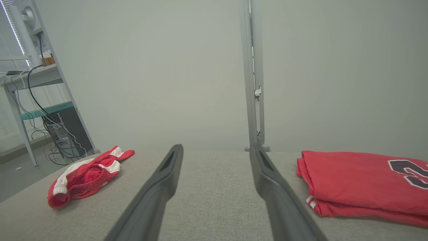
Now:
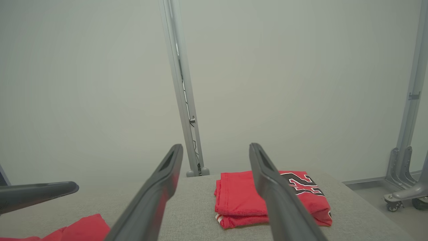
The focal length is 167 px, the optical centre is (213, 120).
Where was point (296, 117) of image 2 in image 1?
[395, 93]
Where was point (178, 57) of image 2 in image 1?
[247, 18]
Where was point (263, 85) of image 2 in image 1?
[353, 49]
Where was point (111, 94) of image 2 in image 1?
[176, 63]
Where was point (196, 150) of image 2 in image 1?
[258, 126]
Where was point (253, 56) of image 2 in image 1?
[344, 11]
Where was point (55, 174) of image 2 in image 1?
[127, 137]
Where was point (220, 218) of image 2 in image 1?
[313, 202]
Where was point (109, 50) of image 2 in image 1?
[175, 16]
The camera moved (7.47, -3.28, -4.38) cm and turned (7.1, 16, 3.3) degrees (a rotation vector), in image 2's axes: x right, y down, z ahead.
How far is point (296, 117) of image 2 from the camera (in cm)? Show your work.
Match in image 1: (395, 93)
Lens distortion: too large to triangulate
Depth ≈ 75.3 cm
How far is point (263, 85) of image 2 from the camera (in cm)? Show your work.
Match in image 1: (353, 49)
Lens distortion: too large to triangulate
Depth ≈ 71.9 cm
